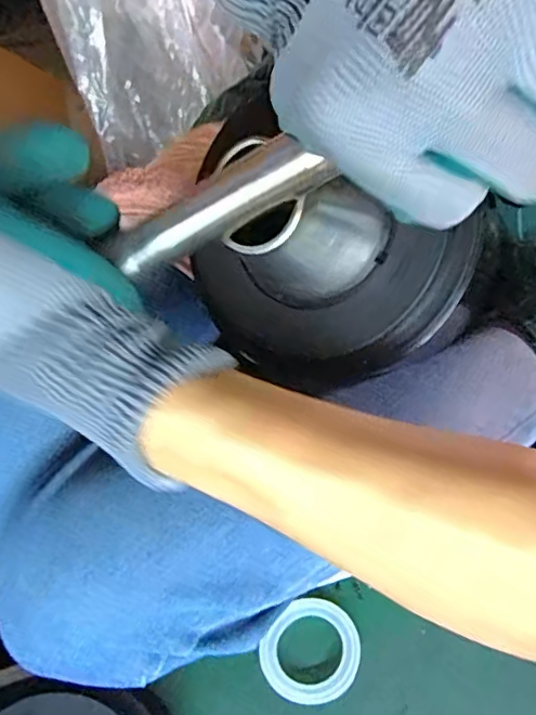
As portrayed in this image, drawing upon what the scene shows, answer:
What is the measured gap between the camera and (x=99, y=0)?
0.545 m

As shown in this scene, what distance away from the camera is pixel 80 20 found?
1.824 feet

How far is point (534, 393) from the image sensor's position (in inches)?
12.85

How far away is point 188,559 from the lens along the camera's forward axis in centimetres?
24.4

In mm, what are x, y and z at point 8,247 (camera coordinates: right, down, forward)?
(-74, -30, 180)

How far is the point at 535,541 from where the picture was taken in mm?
162

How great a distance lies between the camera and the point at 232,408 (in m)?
0.196

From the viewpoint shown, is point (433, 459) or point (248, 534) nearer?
point (433, 459)

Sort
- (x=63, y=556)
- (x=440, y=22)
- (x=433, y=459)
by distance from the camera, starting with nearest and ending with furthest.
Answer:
(x=440, y=22) < (x=433, y=459) < (x=63, y=556)

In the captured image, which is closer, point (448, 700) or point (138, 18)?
point (448, 700)

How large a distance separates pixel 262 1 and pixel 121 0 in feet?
1.368

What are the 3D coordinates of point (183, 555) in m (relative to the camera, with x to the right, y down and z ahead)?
(-0.035, 0.082, 0.244)

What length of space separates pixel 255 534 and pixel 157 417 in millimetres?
89

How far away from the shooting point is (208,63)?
536mm

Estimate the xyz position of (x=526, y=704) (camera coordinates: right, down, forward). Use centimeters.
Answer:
(14.6, 19.7, 32.4)

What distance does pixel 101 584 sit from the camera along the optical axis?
23.8 cm

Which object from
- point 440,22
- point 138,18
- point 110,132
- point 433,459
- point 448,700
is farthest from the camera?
point 110,132

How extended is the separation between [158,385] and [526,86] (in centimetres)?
12.9

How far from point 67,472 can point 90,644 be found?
75mm

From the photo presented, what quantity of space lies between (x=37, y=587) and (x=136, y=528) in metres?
0.048

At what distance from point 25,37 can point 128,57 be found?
1313 mm

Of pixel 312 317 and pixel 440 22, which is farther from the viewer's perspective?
pixel 312 317

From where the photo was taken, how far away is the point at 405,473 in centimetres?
18.1
